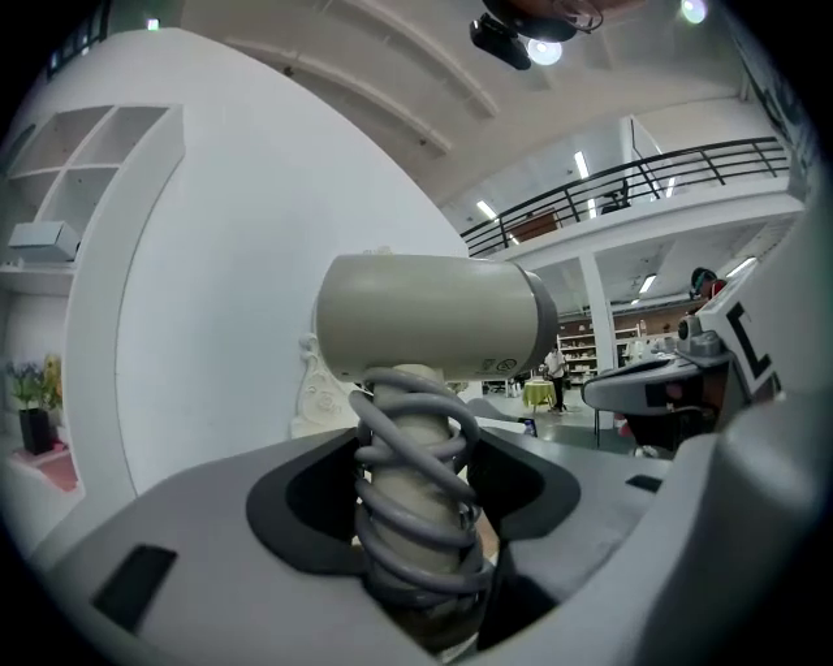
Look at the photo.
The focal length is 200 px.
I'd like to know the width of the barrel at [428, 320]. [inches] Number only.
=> 2.5
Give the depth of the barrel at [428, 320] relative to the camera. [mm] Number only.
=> 96
